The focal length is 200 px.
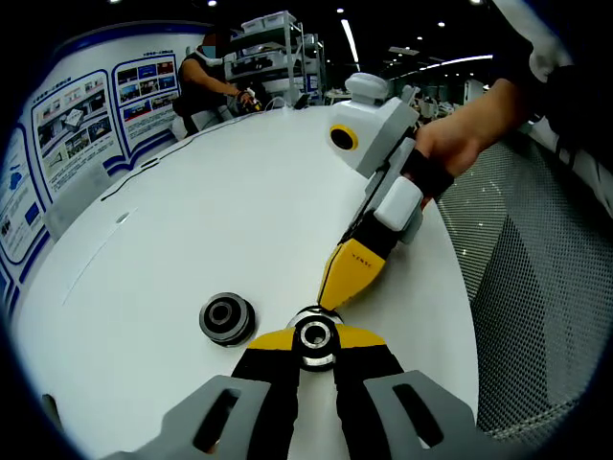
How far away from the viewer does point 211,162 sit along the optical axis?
1.550ft

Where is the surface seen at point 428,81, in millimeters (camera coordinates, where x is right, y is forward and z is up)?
(3493, 3968, 4566)

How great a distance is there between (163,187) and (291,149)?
1.109 feet

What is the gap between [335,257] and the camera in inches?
5.16

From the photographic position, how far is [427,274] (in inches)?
6.64

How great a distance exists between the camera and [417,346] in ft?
0.394

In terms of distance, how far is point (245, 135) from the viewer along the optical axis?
67.7 cm

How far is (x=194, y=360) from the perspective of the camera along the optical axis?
0.390ft

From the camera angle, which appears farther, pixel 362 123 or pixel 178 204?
pixel 178 204

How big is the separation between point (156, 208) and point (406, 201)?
418 millimetres

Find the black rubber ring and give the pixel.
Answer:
(298, 324)

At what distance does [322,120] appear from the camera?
78.7cm

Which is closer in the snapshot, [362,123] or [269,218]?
[362,123]

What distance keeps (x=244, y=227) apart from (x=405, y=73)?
682.2cm

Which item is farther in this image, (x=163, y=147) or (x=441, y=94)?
(x=441, y=94)

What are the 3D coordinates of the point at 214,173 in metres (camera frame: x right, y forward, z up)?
(-0.217, 0.401, 0.137)

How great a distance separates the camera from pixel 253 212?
26.6cm

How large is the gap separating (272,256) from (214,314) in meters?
0.088
